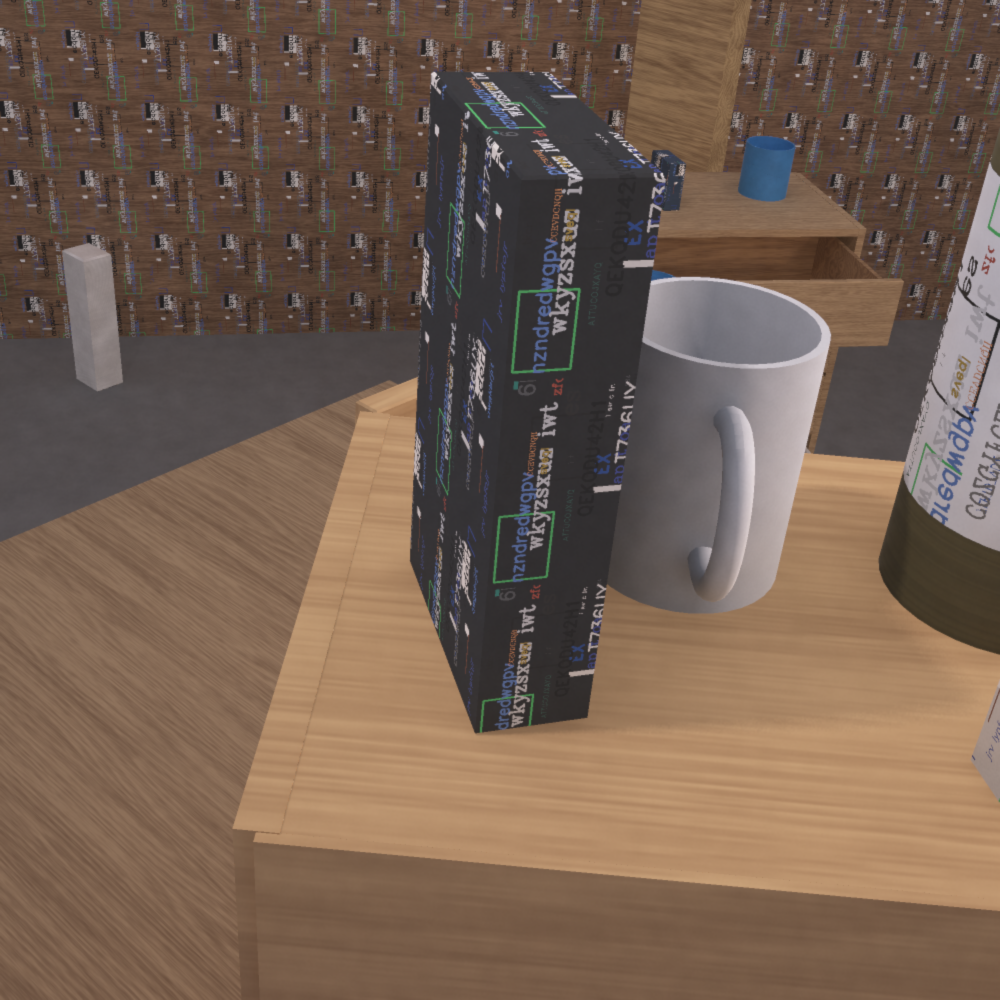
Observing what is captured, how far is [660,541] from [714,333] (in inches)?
3.33

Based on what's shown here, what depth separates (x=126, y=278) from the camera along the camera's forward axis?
312.4 centimetres

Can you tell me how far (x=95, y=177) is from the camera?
117.33 inches

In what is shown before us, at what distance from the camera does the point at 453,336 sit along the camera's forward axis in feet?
1.241

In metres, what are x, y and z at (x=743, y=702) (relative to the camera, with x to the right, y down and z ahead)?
(0.079, 0.066, 0.418)

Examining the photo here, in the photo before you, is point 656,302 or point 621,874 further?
point 656,302

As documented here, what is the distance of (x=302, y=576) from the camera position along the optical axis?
1.213 m

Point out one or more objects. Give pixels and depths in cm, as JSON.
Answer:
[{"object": "mug", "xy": [693, 435], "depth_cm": 42.0}]

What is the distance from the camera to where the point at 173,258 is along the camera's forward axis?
3.121 metres

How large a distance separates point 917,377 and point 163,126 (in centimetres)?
196.3

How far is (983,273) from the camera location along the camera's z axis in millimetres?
409

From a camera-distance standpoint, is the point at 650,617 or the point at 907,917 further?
the point at 650,617

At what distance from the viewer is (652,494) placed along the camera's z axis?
0.437 metres

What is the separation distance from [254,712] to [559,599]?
2.378 ft

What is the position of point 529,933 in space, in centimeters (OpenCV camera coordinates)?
(0.8, 12.3, 36.8)

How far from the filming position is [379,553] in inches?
18.65

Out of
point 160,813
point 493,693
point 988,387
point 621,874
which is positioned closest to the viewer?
point 621,874

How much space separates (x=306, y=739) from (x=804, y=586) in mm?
195
